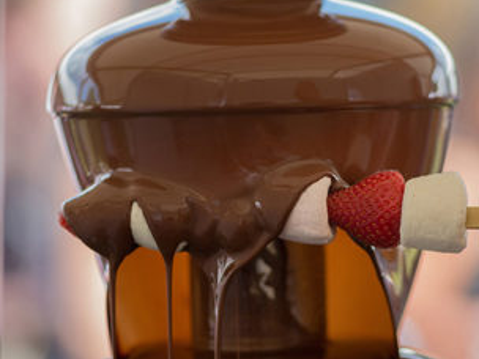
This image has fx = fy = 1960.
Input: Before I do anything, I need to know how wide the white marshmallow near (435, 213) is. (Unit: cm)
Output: 2.5 centimeters
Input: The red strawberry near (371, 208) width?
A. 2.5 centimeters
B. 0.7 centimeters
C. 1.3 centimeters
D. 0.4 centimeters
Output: A
